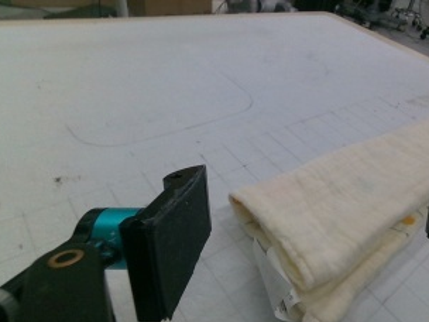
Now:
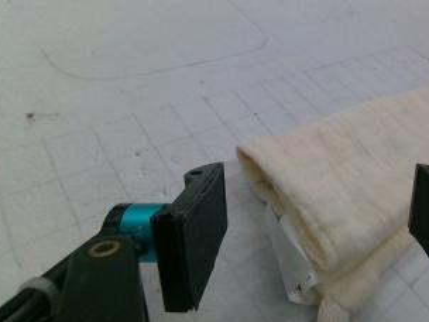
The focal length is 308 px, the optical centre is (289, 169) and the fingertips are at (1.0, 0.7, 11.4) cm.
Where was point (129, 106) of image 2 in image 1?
[138, 166]
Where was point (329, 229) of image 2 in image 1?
[306, 255]
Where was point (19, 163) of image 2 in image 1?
[50, 219]
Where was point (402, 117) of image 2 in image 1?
[370, 160]
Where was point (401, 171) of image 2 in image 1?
[368, 205]
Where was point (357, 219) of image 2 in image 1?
[331, 247]
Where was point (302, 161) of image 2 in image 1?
[283, 202]
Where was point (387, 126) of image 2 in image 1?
[356, 168]
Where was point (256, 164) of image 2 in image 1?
[244, 207]
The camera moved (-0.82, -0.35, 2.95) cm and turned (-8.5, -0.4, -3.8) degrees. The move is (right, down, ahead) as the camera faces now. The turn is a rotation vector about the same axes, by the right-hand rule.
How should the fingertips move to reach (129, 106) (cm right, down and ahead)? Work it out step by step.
Match in image 1: (138, 166)
Lens distortion: small
With the camera's turn undone = (138, 166) rotated by (8.5, 0.4, 3.8) degrees = (140, 110)
Parallax in x = 140 - 129 = 11 px
Pixels from centre = 140 - 289 = -149 px
Depth = (focal length * move right - pixels from centre * move ahead) / parallax = (308 * (-0.82) - (-149) * 2.95) / 11 = (-252.56 - (-439.55)) / 11 = 186.99 / 11 = 17.0 cm
Right of the camera ≈ -9.0 cm
Down from the camera ≈ -3.5 cm
Offset = (right, down, depth) - fingertips = (-9.0, -3.5, 17.0) - (1.0, 0.7, 11.4) = (-10.0, -4.2, 5.6) cm
Is that point where the fingertips would close? no
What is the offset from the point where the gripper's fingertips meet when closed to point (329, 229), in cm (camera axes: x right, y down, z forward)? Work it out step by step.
Match in image 1: (306, 255)
Lens distortion: small
With the camera's turn undone = (306, 255) rotated by (8.5, 0.4, 3.8) degrees = (304, 208)
Parallax in x = 304 - 329 = -25 px
Pixels from centre = 304 - 289 = 15 px
Depth = (focal length * move right - pixels from centre * move ahead) / parallax = (308 * (-0.82) - 15 * 2.95) / (-25) = (-252.56 - 44.25) / (-25) = -296.81 / (-25) = 11.9 cm
Right of the camera = (x - centre x) * depth / focal length = (329 - 289) * 11.9 / 308 = 1.5 cm
Down from the camera = (y - centre y) * depth / focal length = (229 - 169) * 11.9 / 308 = 2.3 cm
Offset = (right, down, depth) - fingertips = (1.5, 2.3, 11.9) - (1.0, 0.7, 11.4) = (0.5, 1.6, 0.5) cm
Is that point where the fingertips would close? maybe
